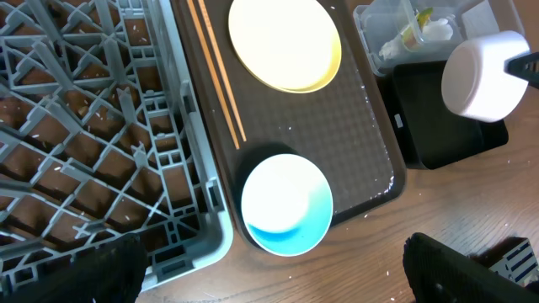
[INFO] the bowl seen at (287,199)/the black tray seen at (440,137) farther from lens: The black tray.
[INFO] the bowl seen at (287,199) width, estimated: 0.115 m.
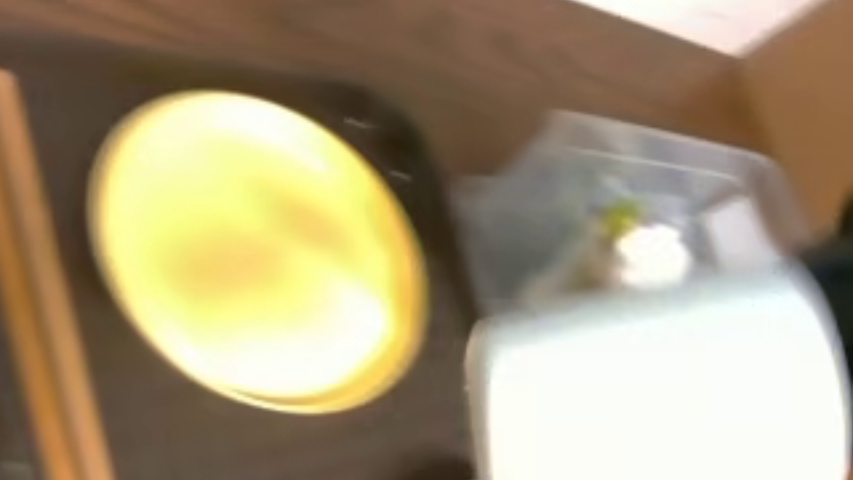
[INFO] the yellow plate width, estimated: 0.193 m.
